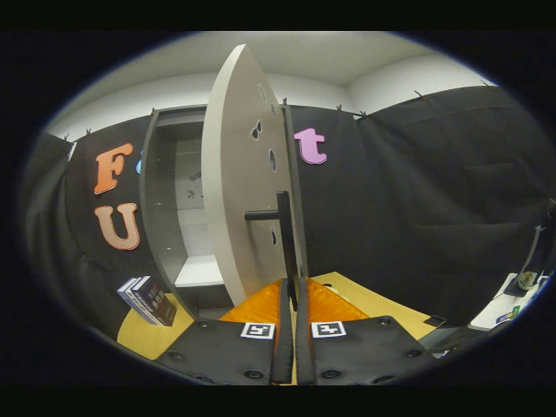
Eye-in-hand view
Query: Between the surface at column 354, row 93 and the surface at column 392, row 123, what's closest to the camera?
Result: The surface at column 392, row 123
Query: Between the surface at column 336, row 286 and the surface at column 143, row 189, what's closest to the camera?
Result: The surface at column 143, row 189
Query: Between the surface at column 164, row 266 and the surface at column 434, row 206, what's closest to the camera?
Result: The surface at column 164, row 266
Query: Give the depth of the surface at column 446, row 280 relative to the camera.
Result: 702 millimeters
